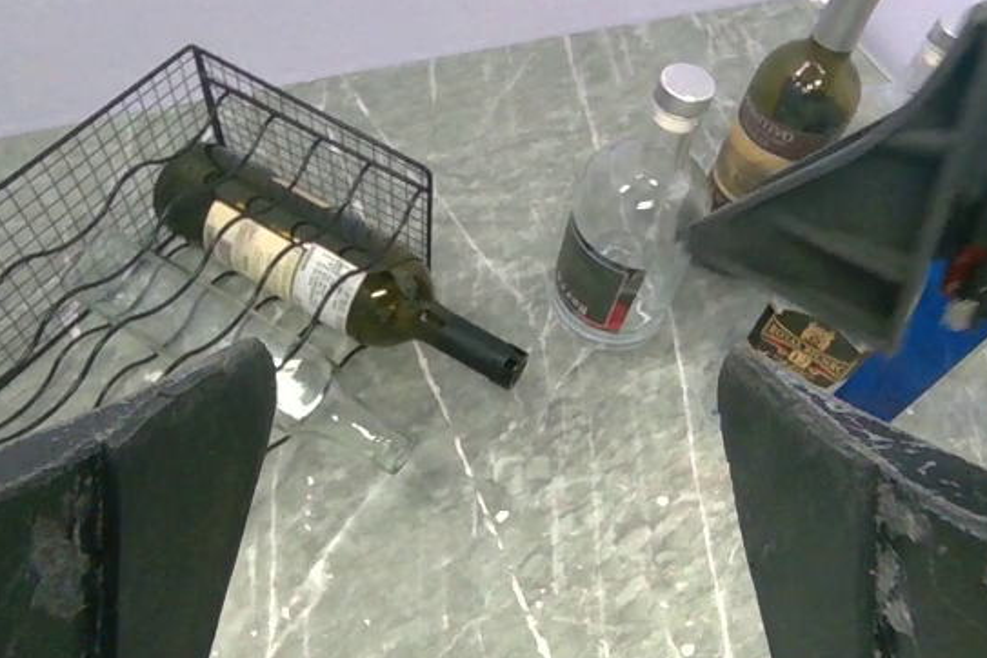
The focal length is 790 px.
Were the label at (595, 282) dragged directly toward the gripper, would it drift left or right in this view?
left

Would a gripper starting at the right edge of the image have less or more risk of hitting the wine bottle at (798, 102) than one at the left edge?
more

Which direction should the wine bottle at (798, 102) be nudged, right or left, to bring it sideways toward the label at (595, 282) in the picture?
left

